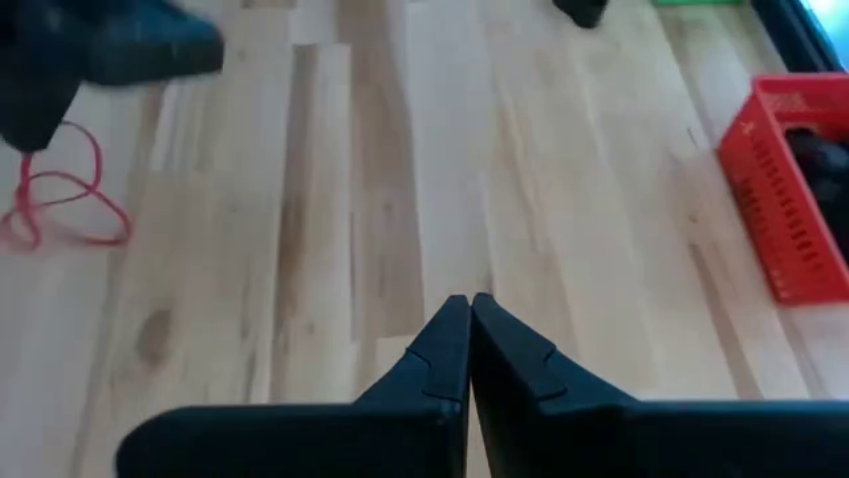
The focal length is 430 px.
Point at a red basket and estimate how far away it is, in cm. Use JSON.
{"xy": [793, 100], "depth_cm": 28.8}
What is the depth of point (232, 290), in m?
0.252
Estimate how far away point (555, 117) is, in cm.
32.1
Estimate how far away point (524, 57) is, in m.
0.343
